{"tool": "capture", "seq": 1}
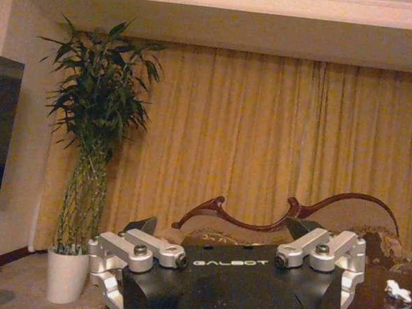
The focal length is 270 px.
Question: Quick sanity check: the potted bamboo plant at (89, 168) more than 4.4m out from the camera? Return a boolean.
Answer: false

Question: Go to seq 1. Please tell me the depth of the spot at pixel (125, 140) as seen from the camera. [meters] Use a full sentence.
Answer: The picture puts the spot at pixel (125, 140) at a depth of 2.6m.

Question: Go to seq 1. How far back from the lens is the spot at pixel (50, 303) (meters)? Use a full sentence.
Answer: The spot at pixel (50, 303) lies at roughly 1.9m from the camera.

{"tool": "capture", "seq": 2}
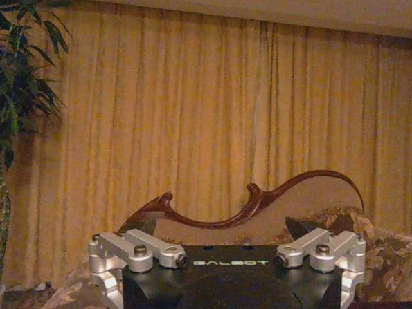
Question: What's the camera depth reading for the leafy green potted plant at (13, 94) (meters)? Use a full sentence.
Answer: The distance between the camera and the leafy green potted plant at (13, 94) comes out to 1.5m.

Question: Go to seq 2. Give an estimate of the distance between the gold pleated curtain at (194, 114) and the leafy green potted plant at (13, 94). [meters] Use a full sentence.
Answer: The straight-line distance between the gold pleated curtain at (194, 114) and the leafy green potted plant at (13, 94) is 1.2m.

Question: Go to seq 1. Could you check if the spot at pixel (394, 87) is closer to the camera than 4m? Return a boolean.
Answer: true

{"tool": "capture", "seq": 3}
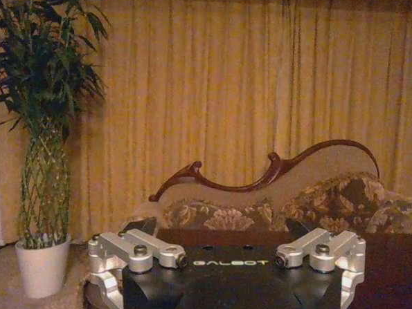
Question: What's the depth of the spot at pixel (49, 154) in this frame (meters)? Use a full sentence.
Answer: Along the camera's viewing axis, the spot at pixel (49, 154) is 1.8m out.

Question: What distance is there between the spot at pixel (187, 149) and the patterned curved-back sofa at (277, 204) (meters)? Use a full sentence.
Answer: A string stretched from the spot at pixel (187, 149) to the patterned curved-back sofa at (277, 204) would measure 1.0m.

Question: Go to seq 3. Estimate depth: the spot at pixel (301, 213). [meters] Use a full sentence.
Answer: The camera is separated from the spot at pixel (301, 213) by 1.7m.

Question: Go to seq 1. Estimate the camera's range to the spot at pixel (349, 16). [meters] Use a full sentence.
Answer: Looking through the camera, the spot at pixel (349, 16) is about 1.9m away.

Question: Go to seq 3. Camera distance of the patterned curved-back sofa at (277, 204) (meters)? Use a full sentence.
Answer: The depth of the patterned curved-back sofa at (277, 204) is 1.9m.

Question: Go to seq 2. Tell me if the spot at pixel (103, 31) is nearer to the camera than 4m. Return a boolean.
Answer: true

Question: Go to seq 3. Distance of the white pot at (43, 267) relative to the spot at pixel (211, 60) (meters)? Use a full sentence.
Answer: The distance separating the spot at pixel (211, 60) and the white pot at (43, 267) is roughly 2.0m.

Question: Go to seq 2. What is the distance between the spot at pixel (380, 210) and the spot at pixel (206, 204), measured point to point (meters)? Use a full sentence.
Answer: The distance separating the spot at pixel (380, 210) and the spot at pixel (206, 204) is roughly 1.6m.

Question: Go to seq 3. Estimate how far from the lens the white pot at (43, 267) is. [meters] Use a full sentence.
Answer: The depth of the white pot at (43, 267) is 1.8m.

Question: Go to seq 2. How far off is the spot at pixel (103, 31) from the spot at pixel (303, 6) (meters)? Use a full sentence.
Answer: The segment joining the spot at pixel (303, 6) and the spot at pixel (103, 31) has a length of 1.6m.

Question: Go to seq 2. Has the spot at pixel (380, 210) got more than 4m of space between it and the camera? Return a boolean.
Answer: false

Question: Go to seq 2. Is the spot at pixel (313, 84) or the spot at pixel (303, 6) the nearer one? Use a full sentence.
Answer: In the depth comparison of the spot at pixel (313, 84) and the spot at pixel (303, 6), the closer one is the spot at pixel (303, 6).

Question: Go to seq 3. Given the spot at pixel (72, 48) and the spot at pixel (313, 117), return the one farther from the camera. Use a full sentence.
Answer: Out of the spot at pixel (72, 48) and the spot at pixel (313, 117), the one further from the camera is the spot at pixel (313, 117).

